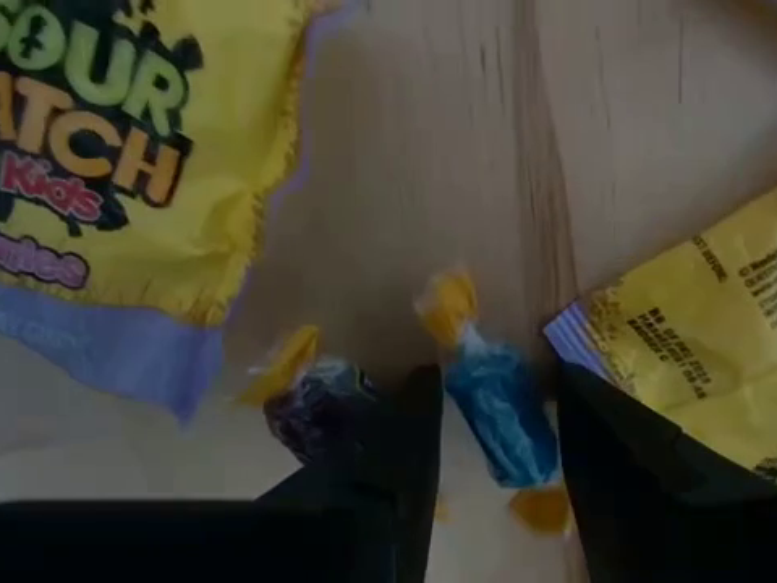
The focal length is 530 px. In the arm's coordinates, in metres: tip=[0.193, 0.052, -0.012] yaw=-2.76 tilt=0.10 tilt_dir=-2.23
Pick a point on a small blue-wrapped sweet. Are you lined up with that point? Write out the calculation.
Small blue-wrapped sweet: at (491, 404)
Where the gripper would land: (487, 383)
Offset right in the picture ≈ 0.000 m
Offset up in the picture ≈ -0.001 m
Picture right, in the arm's axes = (cos(yaw), sin(yaw)) = (cos(-2.76), sin(-2.76)) = (-0.928, -0.372)
Picture up, in the arm's axes = (-sin(yaw), cos(yaw)) = (0.372, -0.928)
Move = offset right · picture right + offset up · picture up = 0.000 · (-0.928, -0.372) + (-0.001) · (0.372, -0.928) = (0.000, 0.001) m
Goal = tip + move = (0.193, 0.052) + (0.000, 0.001) = (0.193, 0.053) m
Length of the move = √(0.000² + 0.001²) = 0.001 m
Lined up (within 0.02 m)? 0.001 < 0.02, so yes
